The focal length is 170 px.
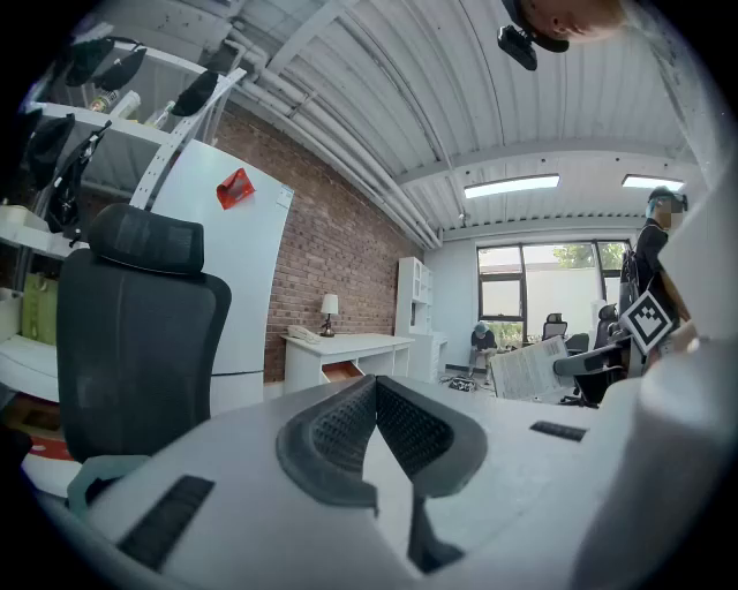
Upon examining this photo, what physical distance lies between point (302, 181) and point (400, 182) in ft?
4.276

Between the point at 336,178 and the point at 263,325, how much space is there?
1.779 m

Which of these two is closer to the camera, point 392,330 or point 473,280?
point 392,330

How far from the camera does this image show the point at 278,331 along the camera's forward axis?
1.256m

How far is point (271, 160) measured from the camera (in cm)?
113.1

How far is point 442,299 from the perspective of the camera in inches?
131.52

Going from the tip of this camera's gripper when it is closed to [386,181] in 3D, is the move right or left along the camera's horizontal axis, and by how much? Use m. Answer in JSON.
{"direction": "right", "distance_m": 0.171}

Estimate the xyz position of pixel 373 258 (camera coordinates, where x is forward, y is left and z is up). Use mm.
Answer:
(2254, -23, 443)

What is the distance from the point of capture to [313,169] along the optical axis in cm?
147.3

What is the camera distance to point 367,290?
7.056 ft

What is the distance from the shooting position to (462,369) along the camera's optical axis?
2.864 m

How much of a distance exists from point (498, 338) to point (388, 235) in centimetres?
289.9

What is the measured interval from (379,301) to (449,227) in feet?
7.712

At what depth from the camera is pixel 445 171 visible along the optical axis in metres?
1.728

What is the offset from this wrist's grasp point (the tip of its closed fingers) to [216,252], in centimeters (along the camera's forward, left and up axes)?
(37.0, 54.5, 19.1)

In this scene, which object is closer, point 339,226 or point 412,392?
point 412,392

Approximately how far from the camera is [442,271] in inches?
135.13

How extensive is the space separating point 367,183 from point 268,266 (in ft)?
5.902

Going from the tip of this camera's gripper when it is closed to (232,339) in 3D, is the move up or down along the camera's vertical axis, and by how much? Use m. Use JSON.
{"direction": "down", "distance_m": 0.118}

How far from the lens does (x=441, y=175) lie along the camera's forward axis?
181.8cm

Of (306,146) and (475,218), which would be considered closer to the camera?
(306,146)

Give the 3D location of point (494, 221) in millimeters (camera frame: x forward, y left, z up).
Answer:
(2869, -2405, 1387)

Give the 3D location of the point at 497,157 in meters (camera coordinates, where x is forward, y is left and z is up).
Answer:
(1.354, -1.368, 1.469)

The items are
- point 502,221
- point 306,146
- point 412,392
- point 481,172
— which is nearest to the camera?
point 412,392

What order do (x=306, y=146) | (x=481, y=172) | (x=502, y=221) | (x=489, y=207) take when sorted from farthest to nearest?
(x=502, y=221) > (x=489, y=207) > (x=481, y=172) > (x=306, y=146)

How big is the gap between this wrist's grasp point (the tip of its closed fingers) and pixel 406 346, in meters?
1.743

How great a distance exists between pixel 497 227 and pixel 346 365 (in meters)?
3.600
